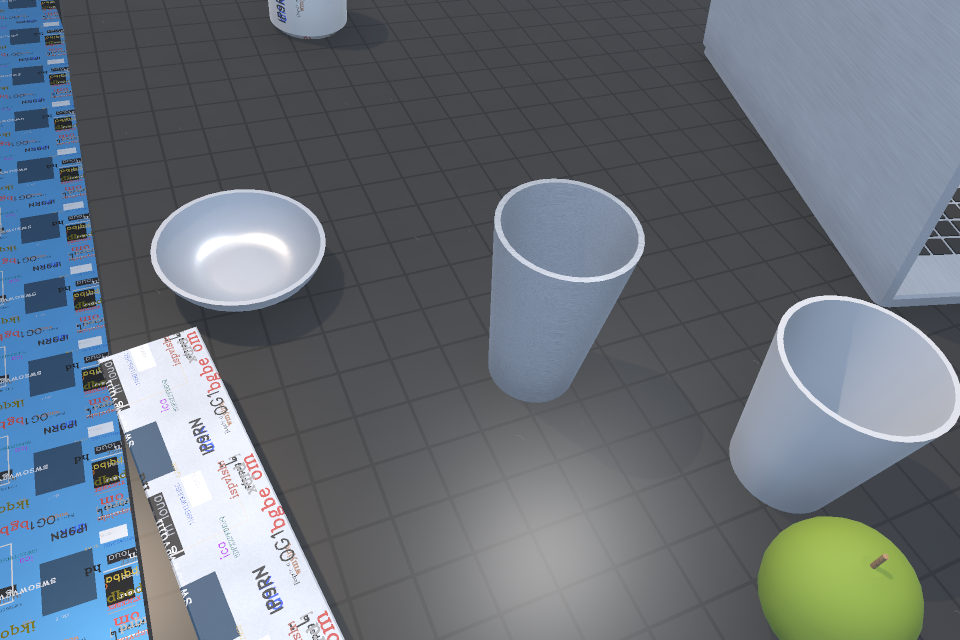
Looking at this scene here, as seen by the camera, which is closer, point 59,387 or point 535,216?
point 535,216

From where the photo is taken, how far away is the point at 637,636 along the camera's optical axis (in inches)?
13.26

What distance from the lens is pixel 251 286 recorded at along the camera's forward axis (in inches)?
17.46

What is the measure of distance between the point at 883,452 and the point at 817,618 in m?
0.077

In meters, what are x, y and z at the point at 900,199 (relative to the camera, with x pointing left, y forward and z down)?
(-0.264, 0.457, -0.076)

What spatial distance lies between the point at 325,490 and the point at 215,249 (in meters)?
0.184

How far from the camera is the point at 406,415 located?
15.78 inches

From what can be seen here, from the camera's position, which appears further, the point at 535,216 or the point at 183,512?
the point at 535,216

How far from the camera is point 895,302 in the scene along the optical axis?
0.497 m

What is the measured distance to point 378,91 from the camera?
0.604m

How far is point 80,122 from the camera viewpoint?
53.3cm

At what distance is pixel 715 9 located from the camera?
669 mm

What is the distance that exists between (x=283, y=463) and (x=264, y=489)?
0.051 m

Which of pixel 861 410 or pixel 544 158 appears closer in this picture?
pixel 861 410

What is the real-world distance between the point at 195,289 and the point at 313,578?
209mm

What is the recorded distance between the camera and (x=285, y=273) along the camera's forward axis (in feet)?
1.489

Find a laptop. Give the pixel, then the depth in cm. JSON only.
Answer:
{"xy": [859, 126], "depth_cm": 48.6}

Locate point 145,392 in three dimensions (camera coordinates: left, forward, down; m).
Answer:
(0.160, 0.348, 0.035)
